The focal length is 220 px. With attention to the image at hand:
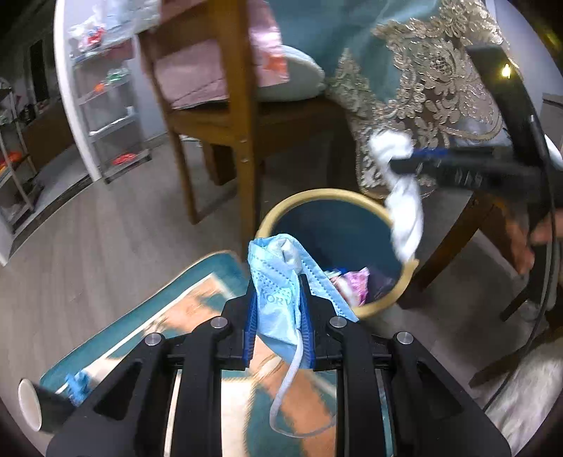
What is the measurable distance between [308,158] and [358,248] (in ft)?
2.33

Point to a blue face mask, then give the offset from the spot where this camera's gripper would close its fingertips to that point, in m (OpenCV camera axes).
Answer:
(277, 281), offset (0.000, -0.007, -0.017)

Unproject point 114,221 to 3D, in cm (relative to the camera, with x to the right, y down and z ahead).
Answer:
(-73.8, -3.5, 77.0)

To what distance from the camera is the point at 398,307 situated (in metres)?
0.51

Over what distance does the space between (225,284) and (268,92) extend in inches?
12.64

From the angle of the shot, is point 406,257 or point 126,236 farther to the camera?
point 126,236

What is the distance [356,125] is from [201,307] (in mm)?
443

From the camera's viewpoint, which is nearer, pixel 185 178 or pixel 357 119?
pixel 357 119

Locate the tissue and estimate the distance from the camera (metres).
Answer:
(404, 211), 0.163 metres

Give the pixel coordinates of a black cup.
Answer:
(31, 404)

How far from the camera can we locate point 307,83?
12.14 inches

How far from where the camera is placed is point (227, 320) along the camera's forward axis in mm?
78

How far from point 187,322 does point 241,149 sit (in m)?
0.30

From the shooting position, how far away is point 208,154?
0.81 m

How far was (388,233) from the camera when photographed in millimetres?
376

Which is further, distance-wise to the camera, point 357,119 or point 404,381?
point 357,119

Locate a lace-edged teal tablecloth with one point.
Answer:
(422, 80)

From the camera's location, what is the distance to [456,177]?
0.326 feet

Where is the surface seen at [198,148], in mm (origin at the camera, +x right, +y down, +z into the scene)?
(-490, -495, 1192)

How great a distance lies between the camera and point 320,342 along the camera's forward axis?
7.2 centimetres

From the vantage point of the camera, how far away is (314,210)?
0.44 metres

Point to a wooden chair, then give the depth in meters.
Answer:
(242,116), 0.306 meters
